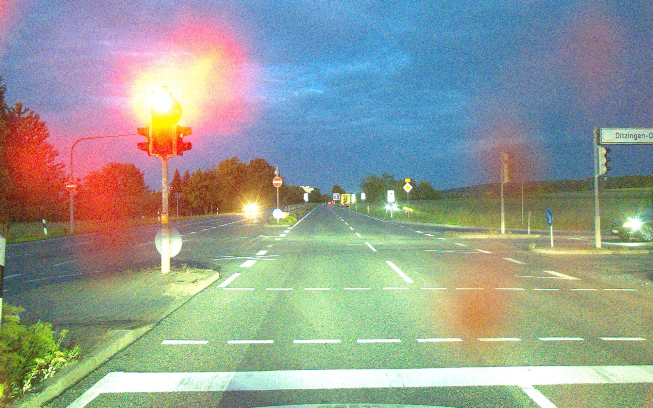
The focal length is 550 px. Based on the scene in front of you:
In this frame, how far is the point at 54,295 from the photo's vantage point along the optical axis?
29.2 feet

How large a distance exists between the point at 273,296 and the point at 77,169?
30.0m

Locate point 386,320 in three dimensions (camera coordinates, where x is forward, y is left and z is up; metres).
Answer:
(7.13, -0.72, -1.49)

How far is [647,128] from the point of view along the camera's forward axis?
58.6 feet

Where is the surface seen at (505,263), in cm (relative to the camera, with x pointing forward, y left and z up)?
(1446, -458, -157)

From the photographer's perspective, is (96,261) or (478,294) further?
(96,261)

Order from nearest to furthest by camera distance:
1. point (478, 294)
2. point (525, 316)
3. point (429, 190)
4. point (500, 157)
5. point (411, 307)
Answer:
point (525, 316)
point (411, 307)
point (478, 294)
point (500, 157)
point (429, 190)

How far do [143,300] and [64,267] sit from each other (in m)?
6.49

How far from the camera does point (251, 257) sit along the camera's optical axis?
50.6 ft

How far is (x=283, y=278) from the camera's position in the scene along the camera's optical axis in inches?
437

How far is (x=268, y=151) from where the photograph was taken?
114 ft

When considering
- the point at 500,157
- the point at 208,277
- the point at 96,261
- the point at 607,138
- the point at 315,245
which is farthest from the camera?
the point at 500,157

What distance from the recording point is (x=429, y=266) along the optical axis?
44.0 feet

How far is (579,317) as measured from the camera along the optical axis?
7.47 metres

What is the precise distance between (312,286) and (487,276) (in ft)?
12.7

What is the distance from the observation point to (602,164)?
17.9 m

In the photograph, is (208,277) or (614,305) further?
(208,277)

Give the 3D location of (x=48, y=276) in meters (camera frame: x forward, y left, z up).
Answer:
(11.94, 6.16, -1.57)

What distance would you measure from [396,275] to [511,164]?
53.6ft

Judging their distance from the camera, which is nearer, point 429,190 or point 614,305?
point 614,305

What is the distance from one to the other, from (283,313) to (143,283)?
332 cm

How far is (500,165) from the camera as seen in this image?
26078mm

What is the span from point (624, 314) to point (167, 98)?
8.39 metres
